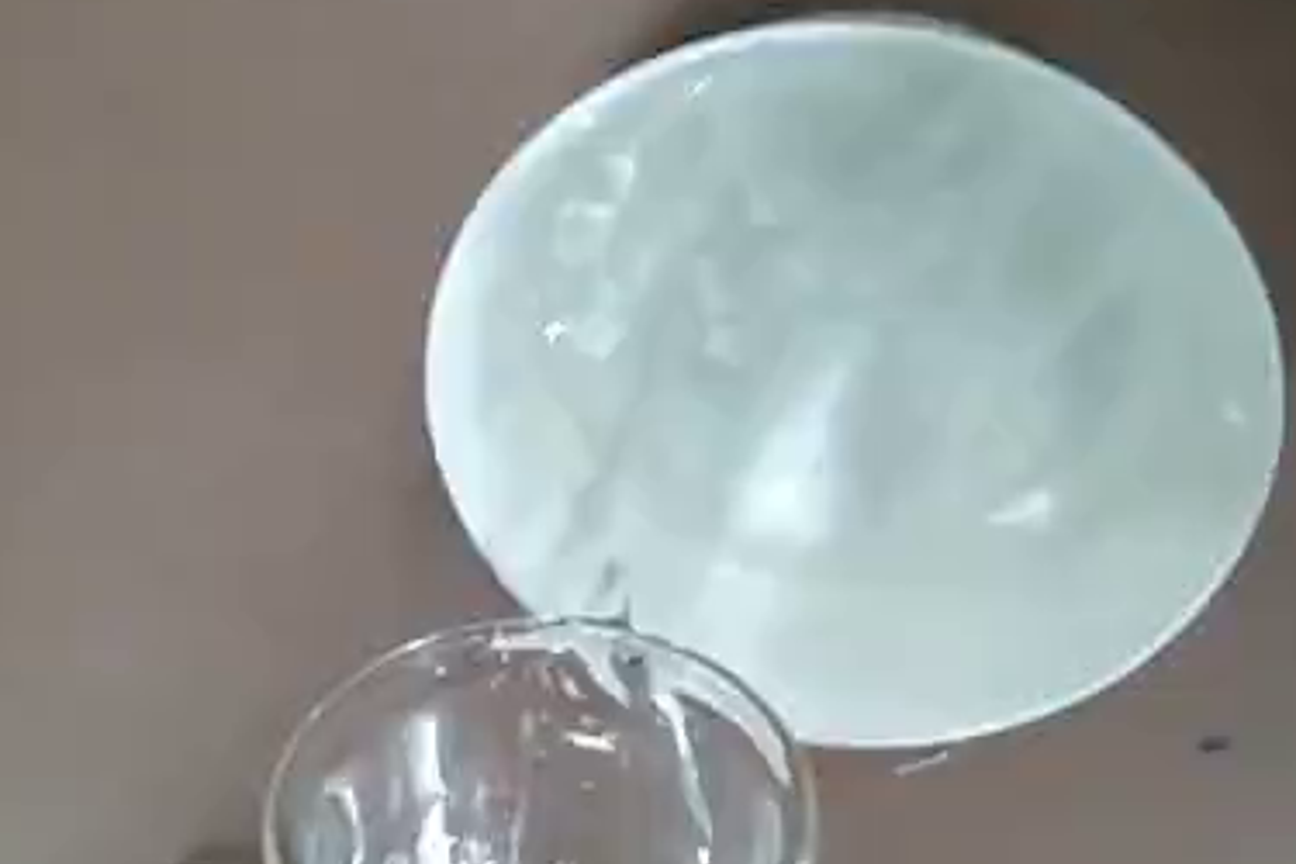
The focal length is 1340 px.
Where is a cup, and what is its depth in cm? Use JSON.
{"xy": [540, 827], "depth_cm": 14.8}
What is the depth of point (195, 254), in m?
0.246
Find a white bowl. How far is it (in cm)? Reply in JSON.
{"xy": [855, 361], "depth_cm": 22.1}
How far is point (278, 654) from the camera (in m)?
0.305
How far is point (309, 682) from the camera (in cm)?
30.9
